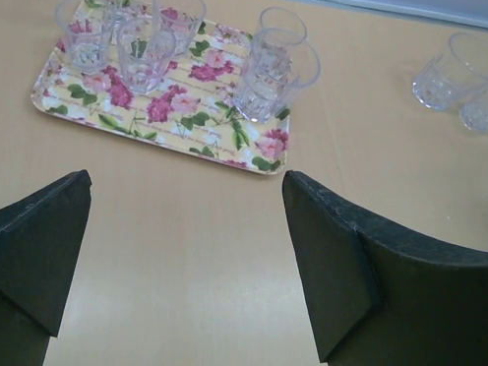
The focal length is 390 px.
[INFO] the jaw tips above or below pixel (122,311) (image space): above
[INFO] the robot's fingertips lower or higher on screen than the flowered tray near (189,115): lower
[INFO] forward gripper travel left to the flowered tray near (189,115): 22.7 cm
